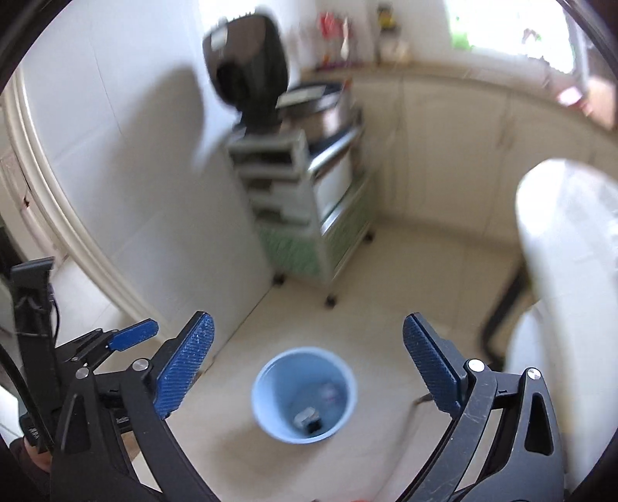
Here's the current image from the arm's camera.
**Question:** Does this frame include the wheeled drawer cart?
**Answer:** yes

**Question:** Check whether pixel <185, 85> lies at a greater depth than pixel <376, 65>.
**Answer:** no

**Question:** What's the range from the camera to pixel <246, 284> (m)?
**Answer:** 0.953

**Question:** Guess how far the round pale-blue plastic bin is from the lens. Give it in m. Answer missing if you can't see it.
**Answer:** 0.623

